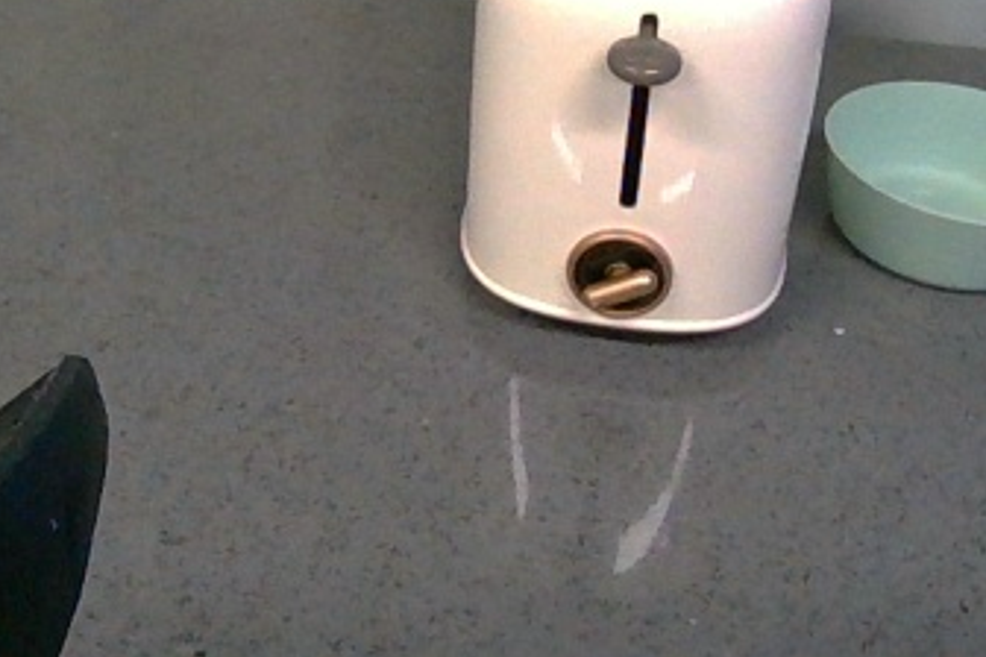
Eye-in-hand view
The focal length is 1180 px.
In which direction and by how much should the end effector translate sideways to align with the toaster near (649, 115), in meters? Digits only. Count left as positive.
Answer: -0.057
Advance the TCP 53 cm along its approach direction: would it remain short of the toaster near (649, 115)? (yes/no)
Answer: no
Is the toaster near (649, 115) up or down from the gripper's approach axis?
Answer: down
